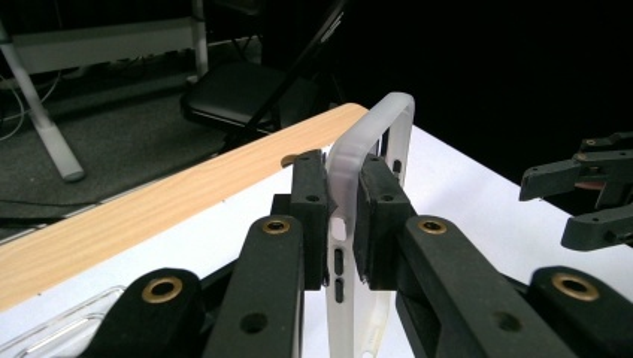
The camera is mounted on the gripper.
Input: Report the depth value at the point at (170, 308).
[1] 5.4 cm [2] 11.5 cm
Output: 1
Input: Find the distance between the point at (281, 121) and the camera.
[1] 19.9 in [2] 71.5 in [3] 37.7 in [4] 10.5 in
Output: 3
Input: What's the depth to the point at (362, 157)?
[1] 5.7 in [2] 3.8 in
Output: 2
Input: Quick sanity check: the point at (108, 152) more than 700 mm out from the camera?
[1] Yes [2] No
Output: 1
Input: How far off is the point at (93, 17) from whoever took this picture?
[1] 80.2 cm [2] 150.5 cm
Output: 2
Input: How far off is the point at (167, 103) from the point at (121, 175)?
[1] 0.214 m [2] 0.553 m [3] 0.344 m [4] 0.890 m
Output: 2
